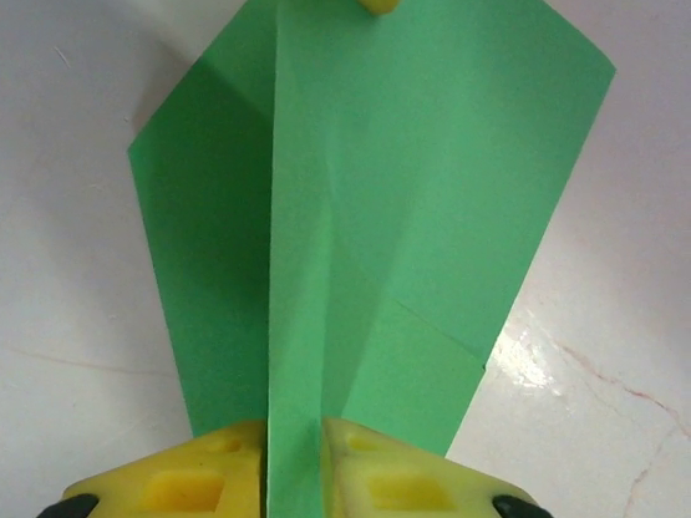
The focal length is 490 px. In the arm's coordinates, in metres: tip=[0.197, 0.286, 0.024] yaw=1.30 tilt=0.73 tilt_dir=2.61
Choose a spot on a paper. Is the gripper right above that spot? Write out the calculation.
Paper: pixel (432, 125)
Where the gripper would land: (297, 443)
Error right in the image ≈ 0.037 m
Error up in the image ≈ 0.077 m
Image right, in the arm's axes = (cos(yaw), sin(yaw)) = (cos(1.30), sin(1.30)) = (0.267, 0.964)
Image up, in the arm's axes = (-sin(yaw), cos(yaw)) = (-0.964, 0.267)
Move = error right × image right + error up × image up = 0.037 × (0.267, 0.964) + 0.077 × (-0.964, 0.267) = (-0.064, 0.056) m
New position = tip + move = (0.197, 0.286) + (-0.064, 0.056) = (0.133, 0.342) m
Distance to move = √((-0.064)² + 0.056²) = 0.085 m
Lined up (within 0.02 m)? 0.085 ≥ 0.02, so no
